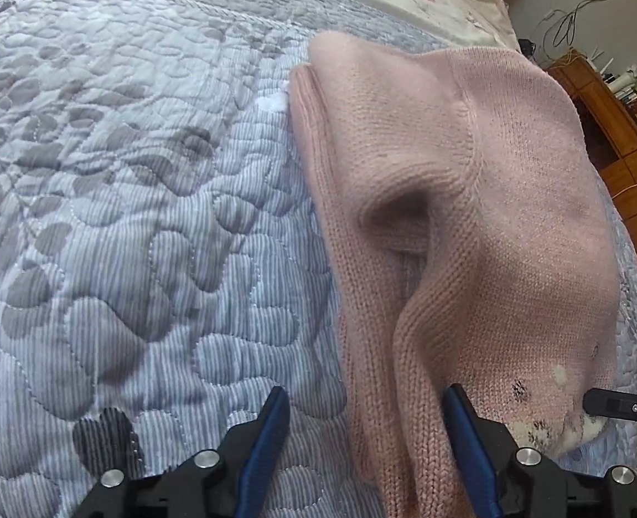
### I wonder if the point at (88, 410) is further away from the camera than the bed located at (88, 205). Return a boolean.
False

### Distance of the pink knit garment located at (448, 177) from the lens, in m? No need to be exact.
0.10 metres, roughly.

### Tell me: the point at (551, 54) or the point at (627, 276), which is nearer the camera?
The point at (627, 276) is closer to the camera.

